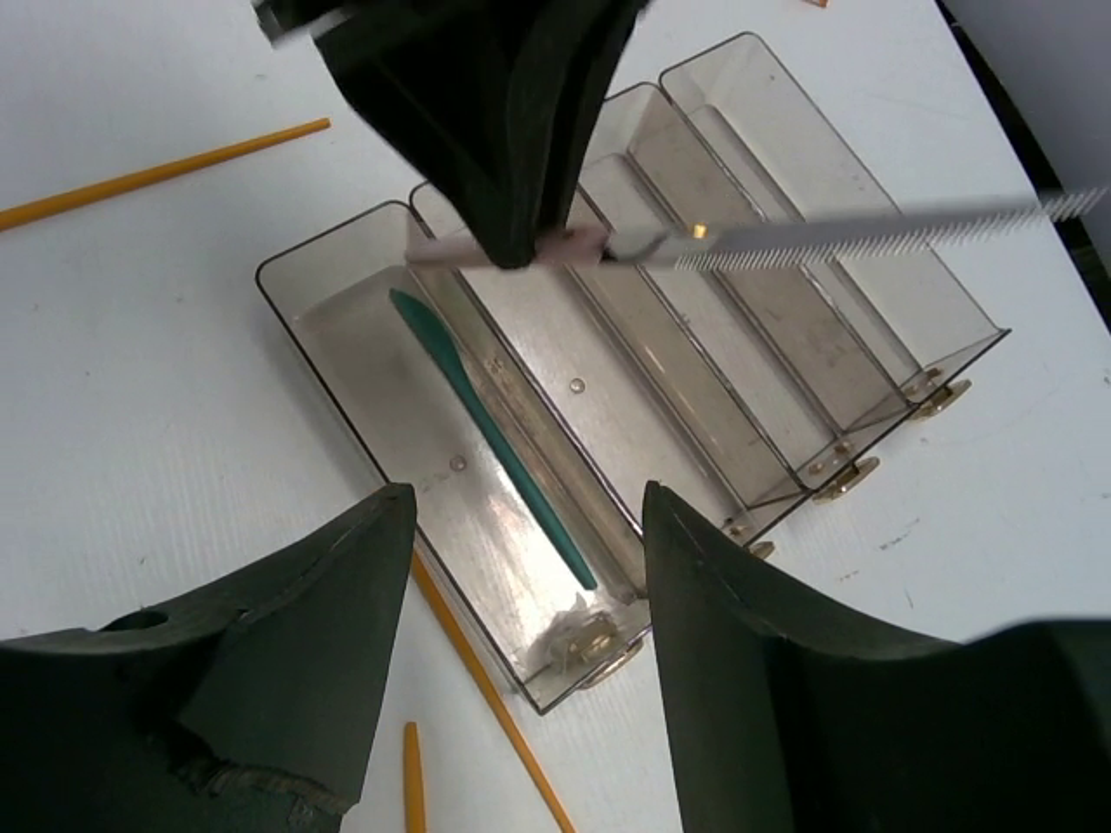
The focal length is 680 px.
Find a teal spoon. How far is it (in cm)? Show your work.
Pixel: (422, 321)
Endpoints: (403, 292), (596, 583)
Size in pixels = √((596 − 403)² + (583 − 292)²) = 349 px
Real size ≈ 18.4 cm
Depth = focal length × real size ÷ size in pixels = 680 × 18.4 ÷ 349 = 35.9 cm
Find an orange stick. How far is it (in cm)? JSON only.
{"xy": [47, 207], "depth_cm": 34.1}
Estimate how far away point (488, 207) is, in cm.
20.2
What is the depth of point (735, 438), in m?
0.384
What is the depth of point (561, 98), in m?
0.183
